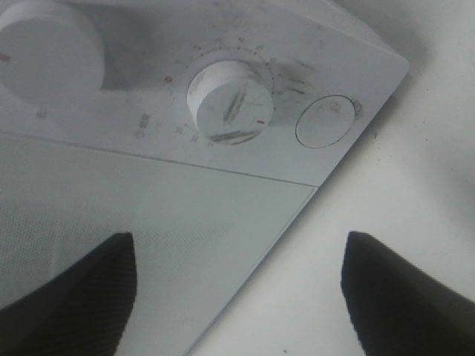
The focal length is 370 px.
What's the lateral misalignment of the flat white round button relative to the jaws (m)? Positive means right.
+0.051
How far vertically does the flat white round button sit from the gripper's forward line, in the gripper's own frame (m)? Positive means down.
-0.021
How far is the flat white round button beyond where the jaws currently end, along the gripper axis (m)?
0.097
